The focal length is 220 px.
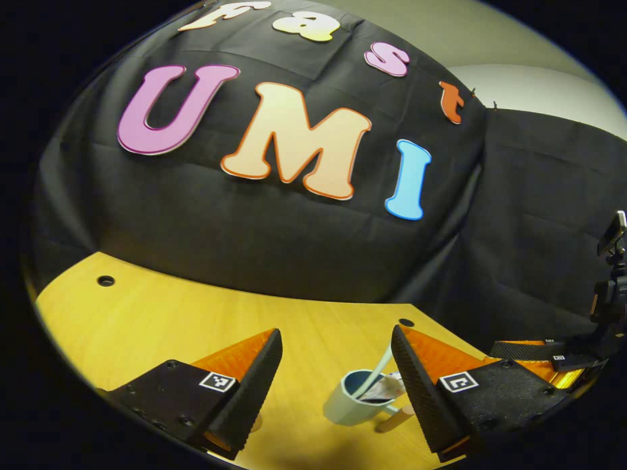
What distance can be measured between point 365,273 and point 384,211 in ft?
0.736

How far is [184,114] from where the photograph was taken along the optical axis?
0.367 metres

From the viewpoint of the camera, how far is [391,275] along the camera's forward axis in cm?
66.9

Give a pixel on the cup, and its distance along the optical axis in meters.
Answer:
(349, 400), 0.173 meters

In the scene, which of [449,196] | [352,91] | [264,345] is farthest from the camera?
[449,196]

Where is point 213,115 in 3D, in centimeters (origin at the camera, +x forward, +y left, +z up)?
(40.6, 25.2, 32.4)

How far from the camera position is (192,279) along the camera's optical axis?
50.8 centimetres

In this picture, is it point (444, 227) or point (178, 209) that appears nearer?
point (178, 209)

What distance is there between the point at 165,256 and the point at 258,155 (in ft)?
1.246

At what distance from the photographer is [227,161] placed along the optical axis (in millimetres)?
454

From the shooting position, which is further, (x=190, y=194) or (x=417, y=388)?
(x=190, y=194)

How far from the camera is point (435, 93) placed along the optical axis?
1.826ft

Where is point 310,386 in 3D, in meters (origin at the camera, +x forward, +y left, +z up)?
(0.273, 0.015, -0.281)

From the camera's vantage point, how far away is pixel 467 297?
62.7 cm

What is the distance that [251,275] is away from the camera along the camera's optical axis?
21.58 inches

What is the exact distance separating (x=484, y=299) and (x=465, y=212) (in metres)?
0.393

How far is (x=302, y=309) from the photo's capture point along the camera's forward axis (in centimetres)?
54.1

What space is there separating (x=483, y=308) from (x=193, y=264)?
0.941 metres
